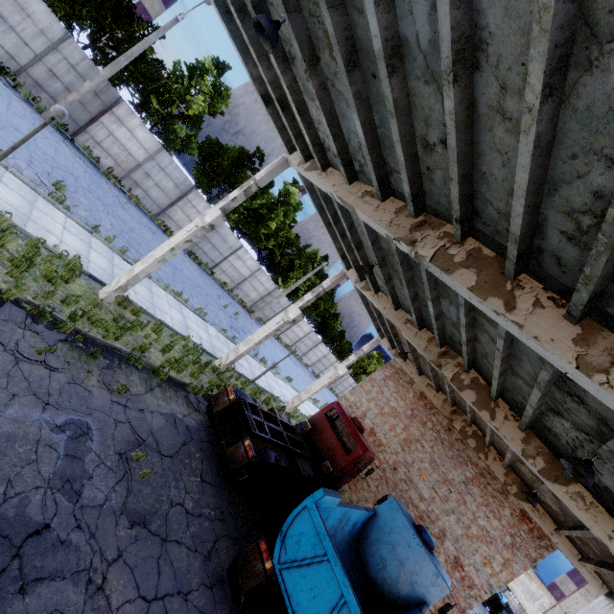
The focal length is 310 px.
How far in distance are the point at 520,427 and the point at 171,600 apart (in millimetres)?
9021

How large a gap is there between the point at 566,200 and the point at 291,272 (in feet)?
100

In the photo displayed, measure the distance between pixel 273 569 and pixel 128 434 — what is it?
4.53m

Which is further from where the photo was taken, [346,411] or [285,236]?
[285,236]

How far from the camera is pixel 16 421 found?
5.47 metres

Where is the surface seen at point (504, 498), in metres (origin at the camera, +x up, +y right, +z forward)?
(-8.53, 8.79, 13.69)

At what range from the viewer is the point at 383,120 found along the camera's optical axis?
5375 millimetres

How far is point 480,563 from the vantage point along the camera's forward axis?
42.3 feet

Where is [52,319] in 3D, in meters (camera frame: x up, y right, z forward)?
(-0.32, -6.38, 7.69)

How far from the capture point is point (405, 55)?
410 cm

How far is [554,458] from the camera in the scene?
25.9ft

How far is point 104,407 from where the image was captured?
7.36m

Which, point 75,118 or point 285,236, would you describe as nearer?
point 75,118

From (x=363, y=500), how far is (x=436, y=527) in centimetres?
354

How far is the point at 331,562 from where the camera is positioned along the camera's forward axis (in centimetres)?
594

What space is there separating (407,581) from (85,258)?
15.0 metres

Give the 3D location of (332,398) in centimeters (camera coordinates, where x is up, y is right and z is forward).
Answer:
(-1296, 360, 4344)

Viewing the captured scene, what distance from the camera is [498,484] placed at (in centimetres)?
1403

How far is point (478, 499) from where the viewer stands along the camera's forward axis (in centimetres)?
1403

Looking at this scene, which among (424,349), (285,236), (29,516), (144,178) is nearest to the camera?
(29,516)

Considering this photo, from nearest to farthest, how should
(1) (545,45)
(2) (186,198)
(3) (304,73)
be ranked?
1. (1) (545,45)
2. (3) (304,73)
3. (2) (186,198)

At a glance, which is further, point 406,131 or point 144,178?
point 144,178

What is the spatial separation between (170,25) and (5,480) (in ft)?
66.7
